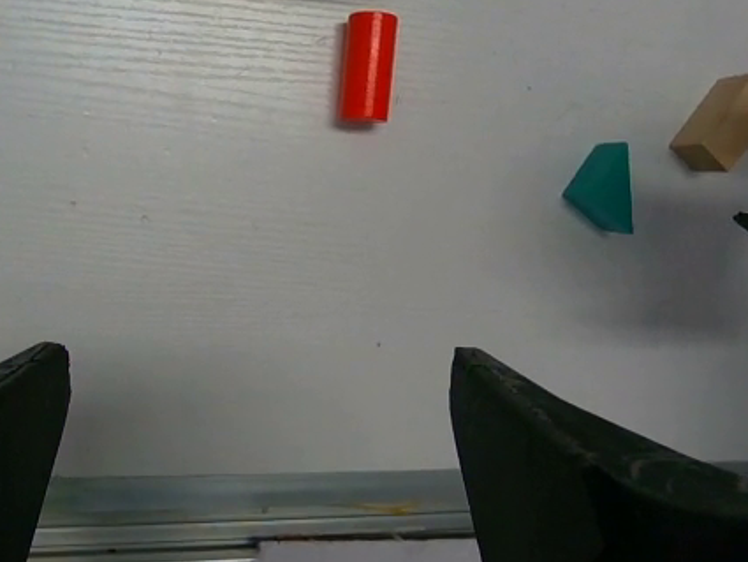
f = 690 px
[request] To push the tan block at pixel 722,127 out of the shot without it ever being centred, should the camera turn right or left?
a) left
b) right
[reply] a
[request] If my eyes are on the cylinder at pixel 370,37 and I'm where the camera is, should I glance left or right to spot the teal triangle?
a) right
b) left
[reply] a
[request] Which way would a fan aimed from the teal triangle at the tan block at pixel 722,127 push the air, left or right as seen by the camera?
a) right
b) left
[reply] a
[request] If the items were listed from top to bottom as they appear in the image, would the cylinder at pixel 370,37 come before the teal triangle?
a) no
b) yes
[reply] b
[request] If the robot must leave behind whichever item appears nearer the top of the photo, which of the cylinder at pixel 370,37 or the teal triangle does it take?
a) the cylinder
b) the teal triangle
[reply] b
